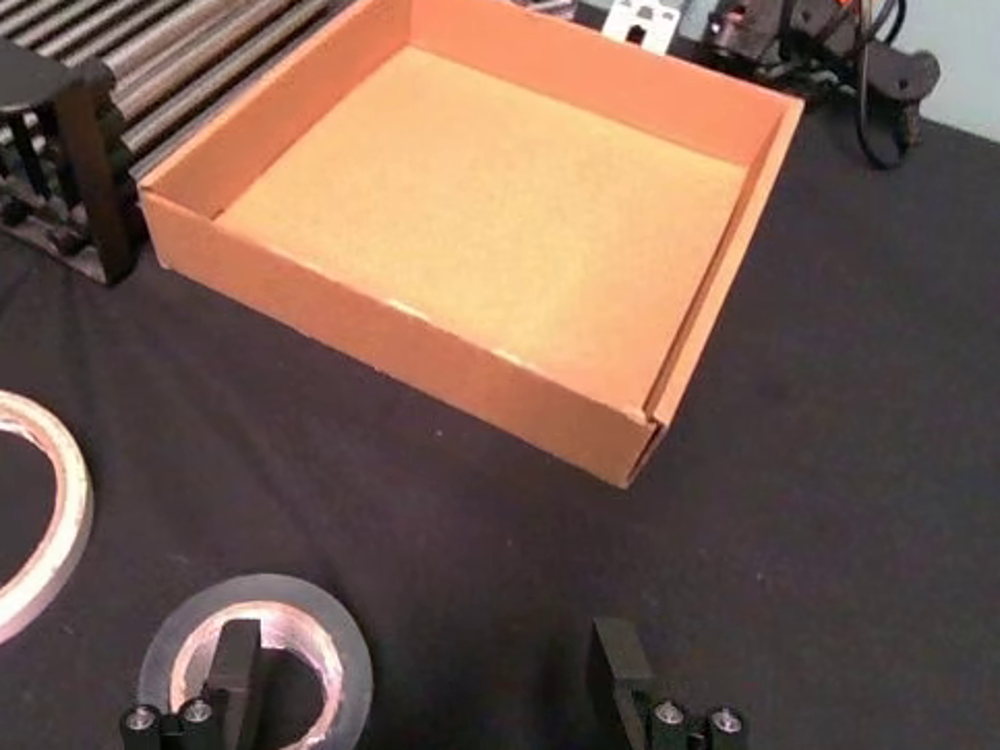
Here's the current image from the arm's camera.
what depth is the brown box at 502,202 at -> 35.5 centimeters
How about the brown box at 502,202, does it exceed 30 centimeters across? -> nope
